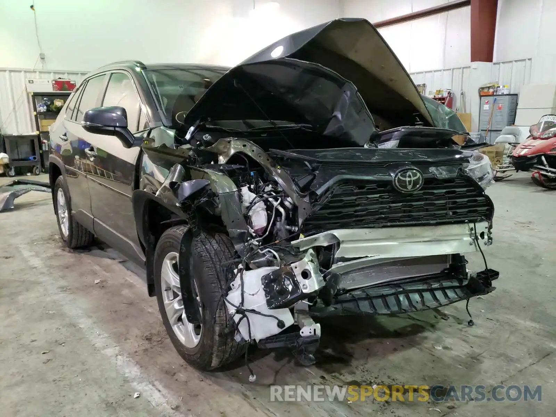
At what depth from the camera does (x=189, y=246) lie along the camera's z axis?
202cm

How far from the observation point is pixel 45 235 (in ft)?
16.2

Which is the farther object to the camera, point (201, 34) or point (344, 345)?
point (201, 34)

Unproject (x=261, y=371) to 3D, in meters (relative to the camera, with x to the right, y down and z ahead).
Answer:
(-0.09, 0.86, 2.22)

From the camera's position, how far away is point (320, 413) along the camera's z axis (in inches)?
75.1

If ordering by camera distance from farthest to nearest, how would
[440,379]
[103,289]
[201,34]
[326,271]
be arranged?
[201,34] → [103,289] → [440,379] → [326,271]

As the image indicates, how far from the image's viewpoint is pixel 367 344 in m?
2.47

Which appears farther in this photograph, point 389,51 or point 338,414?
point 389,51

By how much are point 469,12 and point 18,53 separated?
38.1 ft

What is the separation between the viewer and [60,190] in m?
4.29

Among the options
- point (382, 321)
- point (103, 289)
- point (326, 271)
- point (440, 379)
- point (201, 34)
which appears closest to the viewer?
point (326, 271)

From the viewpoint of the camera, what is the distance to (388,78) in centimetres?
252

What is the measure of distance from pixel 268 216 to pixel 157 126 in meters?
1.06

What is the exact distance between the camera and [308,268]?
1673mm

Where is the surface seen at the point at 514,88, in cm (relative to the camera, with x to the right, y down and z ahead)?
(608, -310, 1080)

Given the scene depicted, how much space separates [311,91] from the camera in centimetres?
224

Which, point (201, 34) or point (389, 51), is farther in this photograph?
point (201, 34)

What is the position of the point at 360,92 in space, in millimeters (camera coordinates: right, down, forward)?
(520, -731, 2654)

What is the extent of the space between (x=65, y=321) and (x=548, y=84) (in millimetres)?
10817

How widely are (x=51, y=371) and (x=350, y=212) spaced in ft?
5.98

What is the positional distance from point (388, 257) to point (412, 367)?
2.43 ft

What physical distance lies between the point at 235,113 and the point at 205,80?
31.5 inches

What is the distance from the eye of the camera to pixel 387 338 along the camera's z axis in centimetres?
254
